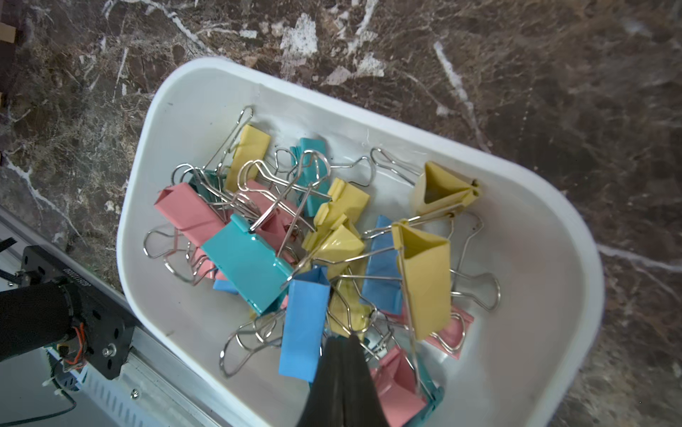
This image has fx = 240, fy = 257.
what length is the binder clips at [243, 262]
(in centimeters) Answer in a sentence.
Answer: The maximum extent of the binder clips at [243, 262] is roughly 4.9 cm.
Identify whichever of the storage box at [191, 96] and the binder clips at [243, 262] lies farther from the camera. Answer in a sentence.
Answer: Comparing the storage box at [191, 96] with the binder clips at [243, 262], the object at greater depth is the storage box.
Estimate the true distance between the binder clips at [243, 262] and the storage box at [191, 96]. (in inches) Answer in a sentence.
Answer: The binder clips at [243, 262] and the storage box at [191, 96] are 4.2 in apart.
